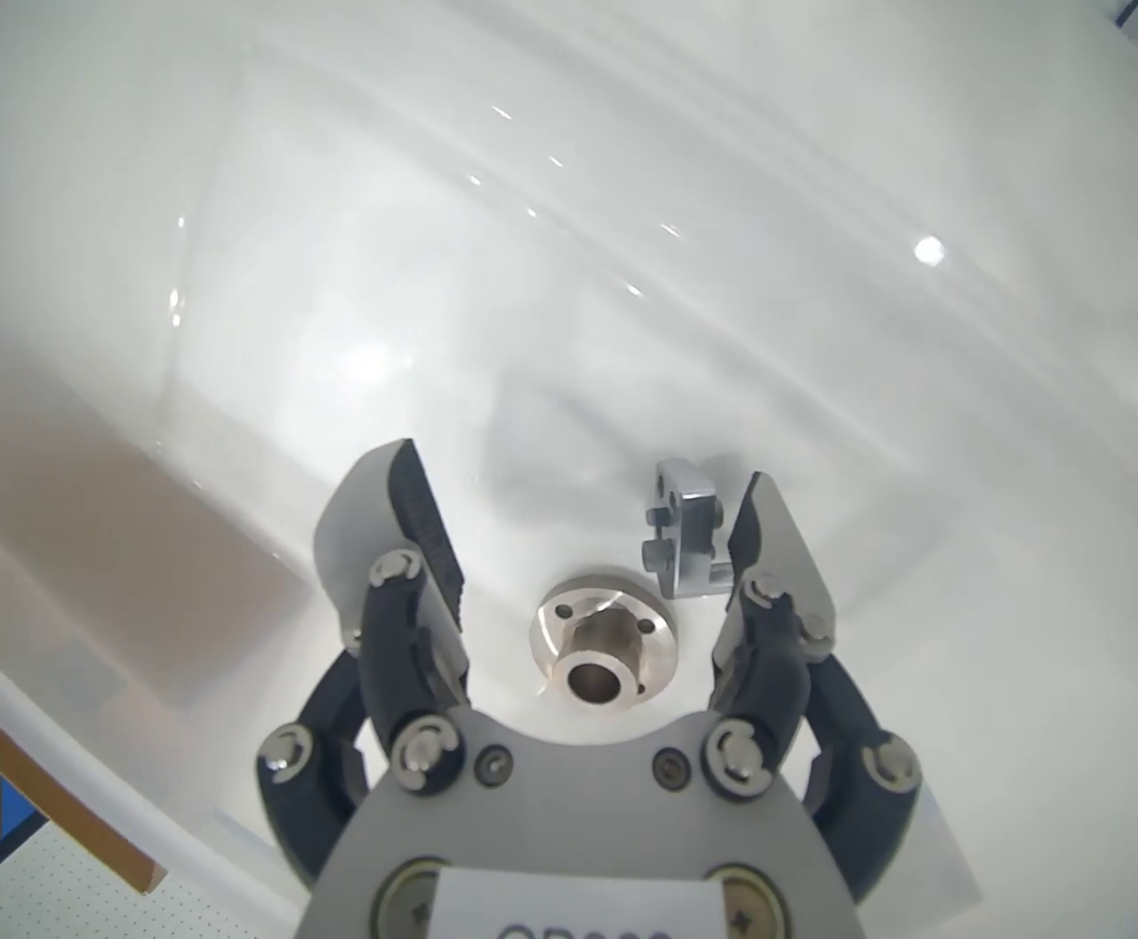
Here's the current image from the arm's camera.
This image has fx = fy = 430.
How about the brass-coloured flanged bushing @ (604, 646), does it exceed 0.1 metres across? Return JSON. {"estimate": false}
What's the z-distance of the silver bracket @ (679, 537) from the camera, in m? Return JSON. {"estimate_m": 0.117}
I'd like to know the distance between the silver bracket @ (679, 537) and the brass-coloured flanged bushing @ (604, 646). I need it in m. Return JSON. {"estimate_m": 0.053}
